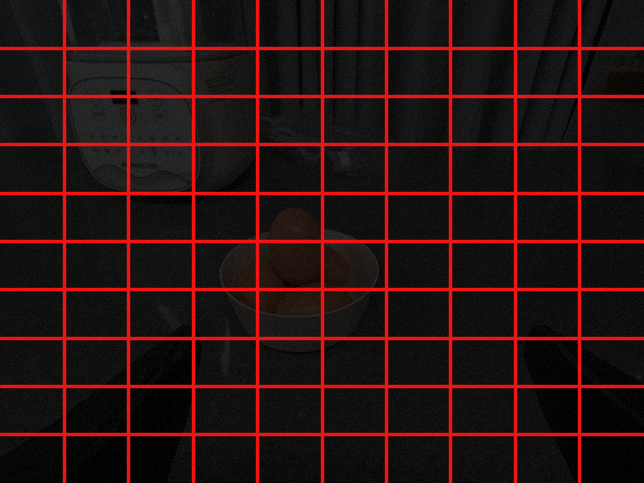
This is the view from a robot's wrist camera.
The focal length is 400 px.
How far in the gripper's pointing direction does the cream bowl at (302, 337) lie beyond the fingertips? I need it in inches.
5.0 inches
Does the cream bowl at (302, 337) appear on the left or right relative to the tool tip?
Left
